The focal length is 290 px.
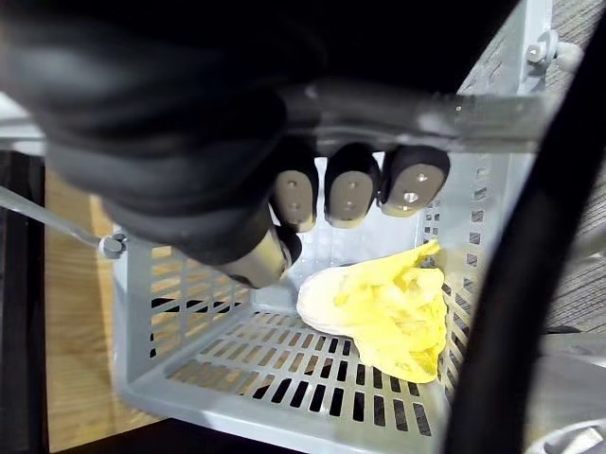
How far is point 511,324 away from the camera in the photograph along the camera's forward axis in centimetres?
8.6

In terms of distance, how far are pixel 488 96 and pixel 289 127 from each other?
0.046 metres

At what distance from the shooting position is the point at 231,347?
11.83 inches

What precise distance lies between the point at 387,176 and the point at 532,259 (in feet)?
0.148

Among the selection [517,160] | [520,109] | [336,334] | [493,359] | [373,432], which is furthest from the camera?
[336,334]

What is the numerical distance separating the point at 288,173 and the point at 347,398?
0.228 meters

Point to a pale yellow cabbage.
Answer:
(387, 307)

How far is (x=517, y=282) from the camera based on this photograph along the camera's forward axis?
0.263ft

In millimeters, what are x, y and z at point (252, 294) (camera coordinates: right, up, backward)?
(-59, -77, -392)

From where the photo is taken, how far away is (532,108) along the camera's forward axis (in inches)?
2.47

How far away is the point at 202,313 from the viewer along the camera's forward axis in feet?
1.002

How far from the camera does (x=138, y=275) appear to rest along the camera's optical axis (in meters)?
0.249

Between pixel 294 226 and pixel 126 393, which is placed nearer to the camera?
pixel 294 226

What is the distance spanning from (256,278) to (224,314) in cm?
25.0

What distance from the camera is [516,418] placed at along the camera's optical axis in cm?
10.2

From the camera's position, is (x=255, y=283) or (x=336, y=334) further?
(x=336, y=334)

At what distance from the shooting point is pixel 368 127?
71mm

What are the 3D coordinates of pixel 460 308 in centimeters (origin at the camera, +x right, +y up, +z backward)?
(13.2, -5.6, -22.7)
